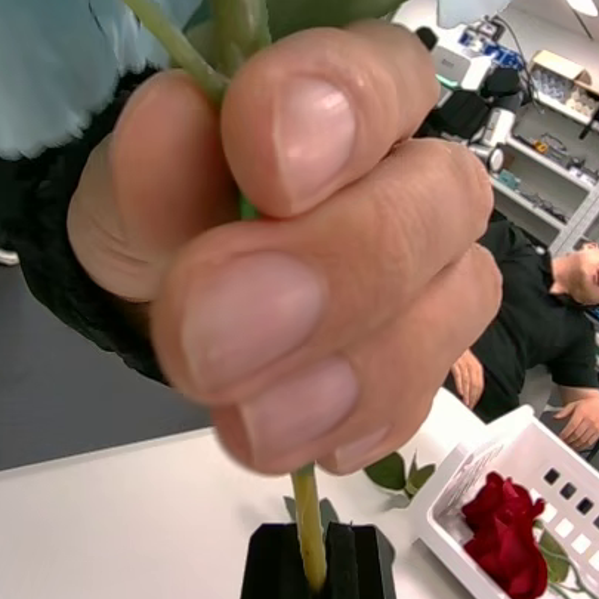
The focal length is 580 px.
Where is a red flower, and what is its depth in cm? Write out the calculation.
Location: (505, 537)
Edges: (487, 523), (546, 585)
Size in the image = √((546 - 487)² + (585 - 523)²) = 86 px
True size ≈ 7.9 cm
Depth = focal length · true size / size in the image = 580 · 7.9 / 86 = 53.3 cm
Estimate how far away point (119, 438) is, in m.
0.507
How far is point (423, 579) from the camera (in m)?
0.561
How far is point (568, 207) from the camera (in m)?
5.210
